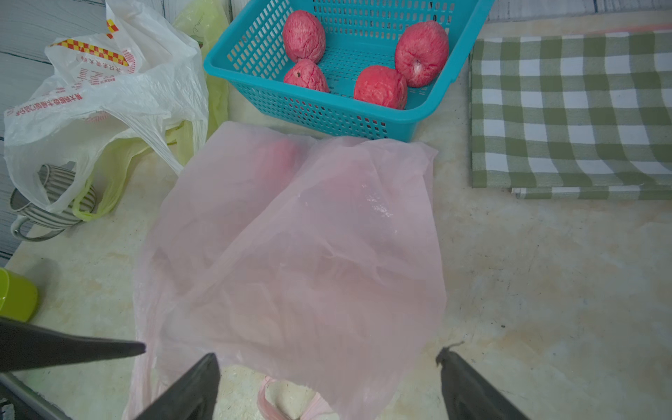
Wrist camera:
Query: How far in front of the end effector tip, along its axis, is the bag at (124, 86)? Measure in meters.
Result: 0.314 meters
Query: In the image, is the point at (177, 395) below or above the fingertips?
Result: Below
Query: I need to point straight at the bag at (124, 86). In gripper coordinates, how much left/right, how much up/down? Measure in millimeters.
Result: Left 297 millimeters, then up 99 millimeters
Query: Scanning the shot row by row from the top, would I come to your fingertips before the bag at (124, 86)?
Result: No
